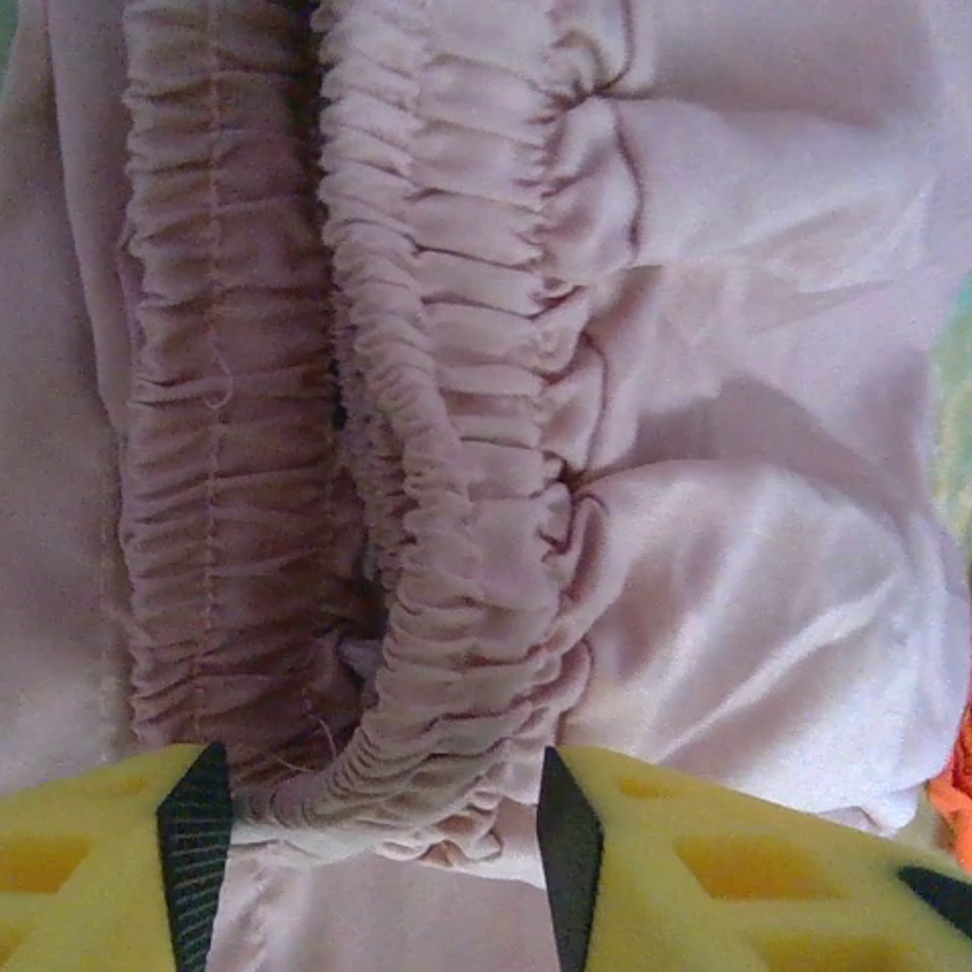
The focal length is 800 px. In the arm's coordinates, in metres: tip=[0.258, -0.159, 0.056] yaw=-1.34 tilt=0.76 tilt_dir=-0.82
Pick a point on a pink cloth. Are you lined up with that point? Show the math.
Pink cloth: pixel (622, 262)
Spot straight below the gripper: (243, 653)
Gap right in the image ~ 0.058 m
Gap up in the image ~ 0.060 m
Image right, in the arm's axes = (cos(yaw), sin(yaw)) = (cos(-1.34), sin(-1.34)) = (0.229, -0.973)
Image up, in the arm's axes = (-sin(yaw), cos(yaw)) = (0.973, 0.229)
Move = gap right * image right + gap up * image up = 0.058 * (0.229, -0.973) + 0.060 * (0.973, 0.229) = (0.072, -0.043) m
Target = tip + move = (0.258, -0.159) + (0.072, -0.043) = (0.330, -0.202) m
Distance to move = sqrt(0.072**2 + (-0.043)**2) = 0.084 m
Lined up (within 0.02 m)? 0.084 >= 0.02, so no
